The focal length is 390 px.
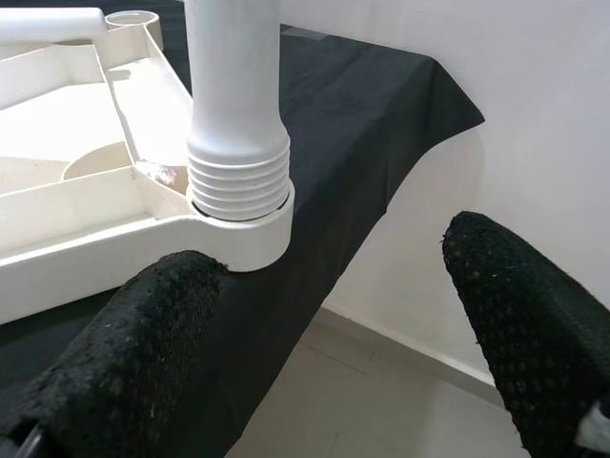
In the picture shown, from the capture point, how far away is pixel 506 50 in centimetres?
45.2

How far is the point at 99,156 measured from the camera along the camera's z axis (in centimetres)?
21.8

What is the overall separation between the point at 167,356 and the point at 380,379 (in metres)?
0.854

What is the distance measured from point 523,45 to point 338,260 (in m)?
0.349

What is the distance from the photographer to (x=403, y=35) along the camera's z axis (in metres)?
0.487

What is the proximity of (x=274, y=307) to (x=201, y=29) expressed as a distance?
0.146 meters

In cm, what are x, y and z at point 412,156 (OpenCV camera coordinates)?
(11.1, -8.1, 43.9)

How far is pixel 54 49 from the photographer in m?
0.319

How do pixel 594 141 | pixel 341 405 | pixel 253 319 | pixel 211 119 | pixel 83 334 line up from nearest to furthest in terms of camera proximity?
pixel 83 334 → pixel 211 119 → pixel 253 319 → pixel 594 141 → pixel 341 405

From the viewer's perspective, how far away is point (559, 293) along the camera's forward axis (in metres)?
0.067

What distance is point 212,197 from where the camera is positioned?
0.183 meters

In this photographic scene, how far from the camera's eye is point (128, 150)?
217 mm

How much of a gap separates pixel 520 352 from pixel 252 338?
16.1 centimetres

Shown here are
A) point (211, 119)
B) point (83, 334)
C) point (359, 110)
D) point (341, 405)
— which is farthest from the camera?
point (341, 405)

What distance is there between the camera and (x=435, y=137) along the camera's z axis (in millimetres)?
494

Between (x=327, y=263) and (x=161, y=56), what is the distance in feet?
0.731

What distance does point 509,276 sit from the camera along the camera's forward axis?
75 millimetres

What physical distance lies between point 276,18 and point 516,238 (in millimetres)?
120

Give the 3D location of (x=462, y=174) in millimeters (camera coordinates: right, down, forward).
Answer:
(213, -78, 556)

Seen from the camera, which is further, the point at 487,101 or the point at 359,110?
the point at 487,101

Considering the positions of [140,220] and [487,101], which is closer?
[140,220]

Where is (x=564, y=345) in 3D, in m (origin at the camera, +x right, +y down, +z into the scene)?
(0.039, 0.018, 0.061)

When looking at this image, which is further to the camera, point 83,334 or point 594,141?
point 594,141
